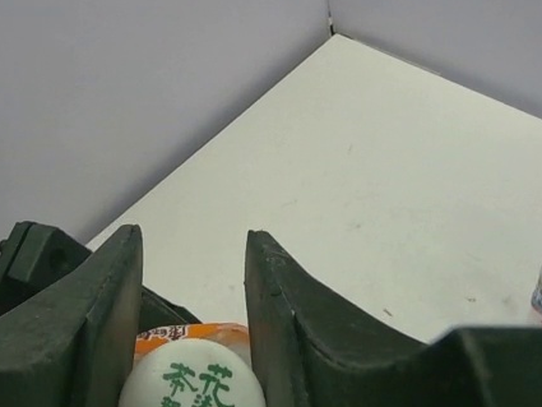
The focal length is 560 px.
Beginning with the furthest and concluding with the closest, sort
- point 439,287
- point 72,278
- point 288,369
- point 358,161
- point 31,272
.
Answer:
point 358,161 → point 439,287 → point 31,272 → point 72,278 → point 288,369

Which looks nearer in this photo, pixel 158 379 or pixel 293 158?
pixel 158 379

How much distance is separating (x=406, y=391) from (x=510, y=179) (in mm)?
759

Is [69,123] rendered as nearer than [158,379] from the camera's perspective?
No

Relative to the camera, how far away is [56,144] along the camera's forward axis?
703 mm

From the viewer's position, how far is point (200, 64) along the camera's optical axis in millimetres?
812

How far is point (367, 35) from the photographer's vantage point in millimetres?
929

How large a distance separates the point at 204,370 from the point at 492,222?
665mm

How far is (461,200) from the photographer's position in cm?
73.9

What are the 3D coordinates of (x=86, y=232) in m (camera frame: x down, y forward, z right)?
(0.045, 0.820, -0.282)

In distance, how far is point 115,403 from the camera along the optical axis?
10.3 cm

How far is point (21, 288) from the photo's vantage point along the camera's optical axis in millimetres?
190

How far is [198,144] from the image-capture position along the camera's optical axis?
89.4 cm

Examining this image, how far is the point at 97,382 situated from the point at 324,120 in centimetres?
80.2

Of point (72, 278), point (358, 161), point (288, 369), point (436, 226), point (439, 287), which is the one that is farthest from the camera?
point (358, 161)

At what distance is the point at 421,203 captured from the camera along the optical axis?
749 millimetres

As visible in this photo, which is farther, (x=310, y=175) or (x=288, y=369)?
(x=310, y=175)

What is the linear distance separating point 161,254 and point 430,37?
0.506 metres

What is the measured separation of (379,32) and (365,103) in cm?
13.1

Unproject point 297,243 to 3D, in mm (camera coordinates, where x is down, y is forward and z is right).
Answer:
(52, 749, 33)

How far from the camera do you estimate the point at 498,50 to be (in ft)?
2.510

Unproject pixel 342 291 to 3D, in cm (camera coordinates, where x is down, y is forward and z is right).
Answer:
(10.6, 69.7, 8.4)

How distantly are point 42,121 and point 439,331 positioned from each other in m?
0.534
